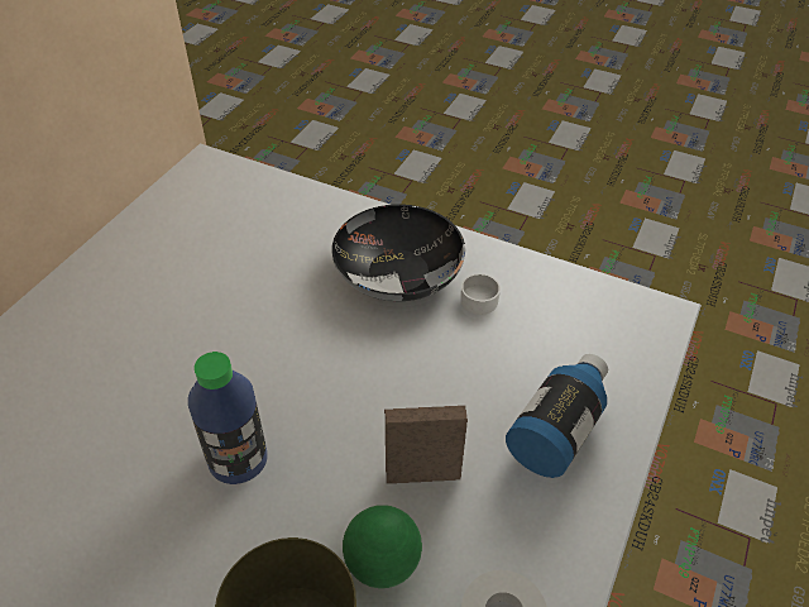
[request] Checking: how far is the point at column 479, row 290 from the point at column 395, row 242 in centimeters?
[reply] 13
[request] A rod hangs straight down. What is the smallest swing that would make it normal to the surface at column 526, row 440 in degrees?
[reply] 90
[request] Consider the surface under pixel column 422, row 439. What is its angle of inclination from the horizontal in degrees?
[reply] 90
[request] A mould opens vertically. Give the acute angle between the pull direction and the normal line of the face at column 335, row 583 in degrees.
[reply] 80
